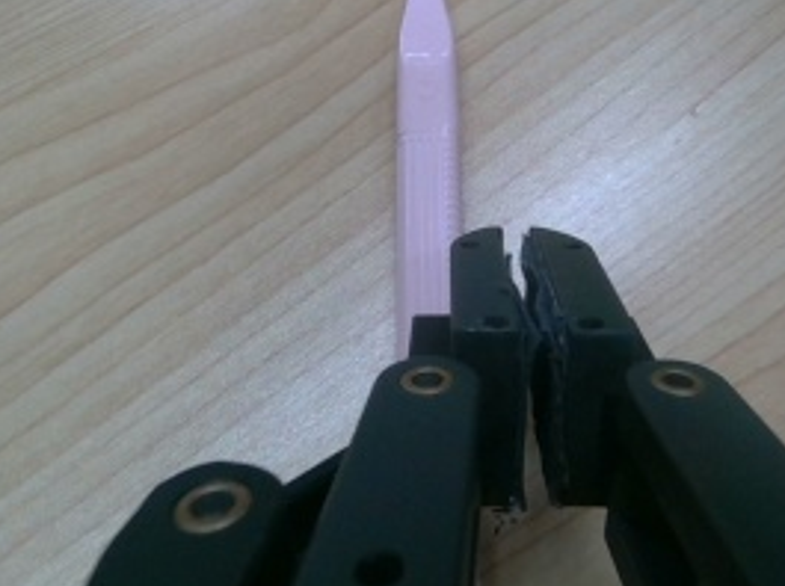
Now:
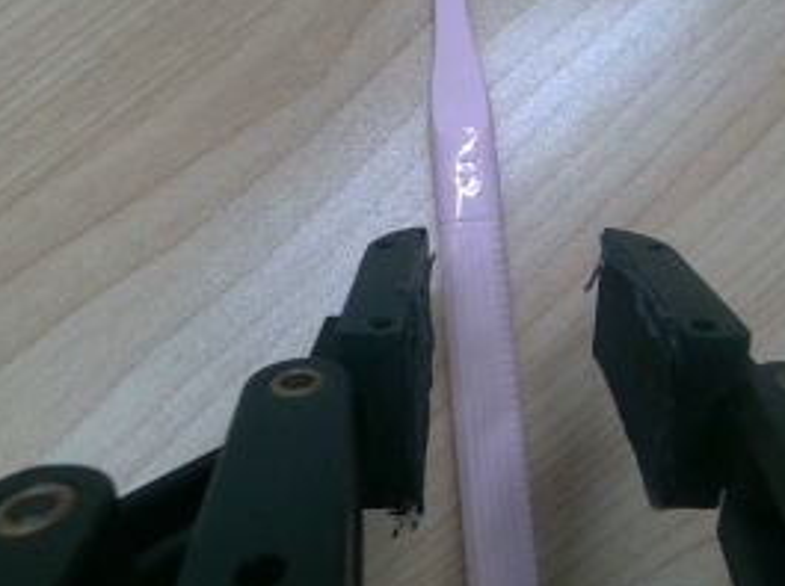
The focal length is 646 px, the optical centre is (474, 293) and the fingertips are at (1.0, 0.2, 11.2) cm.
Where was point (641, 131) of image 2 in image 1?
[598, 82]
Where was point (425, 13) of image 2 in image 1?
out of view
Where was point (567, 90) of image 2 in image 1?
[529, 45]
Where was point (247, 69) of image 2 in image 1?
[235, 16]
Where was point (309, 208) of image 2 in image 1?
[278, 127]
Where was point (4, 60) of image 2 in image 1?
out of view
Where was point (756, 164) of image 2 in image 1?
[709, 114]
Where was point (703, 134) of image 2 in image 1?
[658, 87]
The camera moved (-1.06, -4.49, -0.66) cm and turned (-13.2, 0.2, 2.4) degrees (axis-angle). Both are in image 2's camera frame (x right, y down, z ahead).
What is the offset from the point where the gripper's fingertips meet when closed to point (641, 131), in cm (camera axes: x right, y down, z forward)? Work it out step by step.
Same point in image 1: (598, 82)
Lens distortion: small
With the camera's turn undone = (598, 82) rotated by (13.2, -0.2, -2.4) degrees = (596, -105)
Disparity in y = -105 - 131 = -236 px
Pixels from centre = -105 - 293 = -398 px
Depth = (focal length * move down - pixels from centre * move ahead) / disparity = (646 * (-4.49) - (-398) * (-0.66)) / (-236) = (-2900.54 - 262.68) / (-236) = -3163.22 / (-236) = 13.4 cm
Right of the camera = (x - centre x) * depth / focal length = (641 - 474) * 13.4 / 646 = 3.5 cm
Down from the camera = (y - centre y) * depth / focal length = (131 - 293) * 13.4 / 646 = -3.4 cm
From the fingertips = (right, down, depth) - fingertips = (3.5, -3.4, 13.4) - (1.0, 0.2, 11.2) = (2.5, -3.6, 2.2) cm
Would closing now pinch that exact spot? no
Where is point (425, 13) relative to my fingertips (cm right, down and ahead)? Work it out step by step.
Same point in image 1: out of view, so can't triangulate
Depth by eye: about 13.6 cm
Right of the camera = (x - centre x) * depth / focal length = (425 - 474) * 13.6 / 646 = -1.0 cm
Down from the camera = (y - centre y) * depth / focal length = (13 - 293) * 13.6 / 646 = -5.9 cm
From the fingertips = (right, down, depth) - fingertips = (-1.0, -5.9, 13.6) - (1.0, 0.2, 11.2) = (-2.0, -6.1, 2.4) cm
Would closing now pinch that exact spot? no
